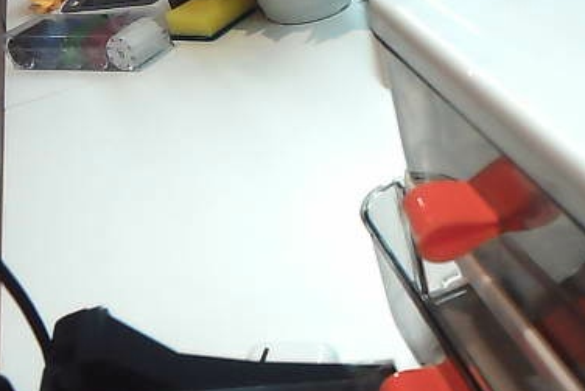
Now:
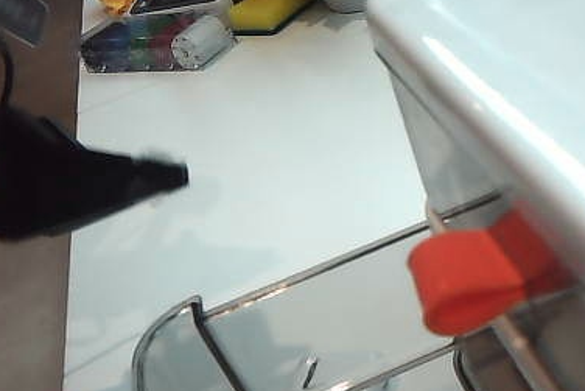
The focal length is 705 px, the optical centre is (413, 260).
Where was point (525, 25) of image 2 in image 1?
[506, 19]
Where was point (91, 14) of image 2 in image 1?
[16, 11]
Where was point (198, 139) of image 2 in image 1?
[132, 139]
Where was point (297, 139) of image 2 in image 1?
[238, 142]
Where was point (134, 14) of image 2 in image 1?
[66, 13]
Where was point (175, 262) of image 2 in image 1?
[113, 256]
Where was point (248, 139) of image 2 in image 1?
[187, 140]
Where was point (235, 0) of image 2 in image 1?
[173, 5]
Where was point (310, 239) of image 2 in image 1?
[253, 236]
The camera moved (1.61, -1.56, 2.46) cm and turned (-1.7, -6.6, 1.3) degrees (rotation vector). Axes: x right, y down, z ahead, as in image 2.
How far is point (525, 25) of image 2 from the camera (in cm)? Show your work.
Match in image 1: (506, 19)
Lens distortion: small
With the camera's turn undone = (506, 19) rotated by (1.7, 6.6, -1.3) degrees = (586, -13)
Parallax in x = 586 - 525 = 61 px
Pixels from centre = 586 - 413 = 173 px
Depth = (focal length × move right - pixels from centre × move ahead) / parallax = (705 × 1.61 - 173 × 2.46) / 61 = (1135.05 - 425.58) / 61 = 709.47 / 61 = 11.6 cm
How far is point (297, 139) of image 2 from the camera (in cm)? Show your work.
Match in image 1: (238, 142)
Lens distortion: small
With the camera's turn undone = (238, 142) rotated by (1.7, 6.6, -1.3) degrees = (319, 126)
Parallax in x = 319 - 297 = 22 px
Pixels from centre = 319 - 413 = -94 px
Depth = (focal length × move right - pixels from centre × move ahead) / parallax = (705 × 1.61 - (-94) × 2.46) / 22 = (1135.05 - (-231.24)) / 22 = 1366.29 / 22 = 62.1 cm
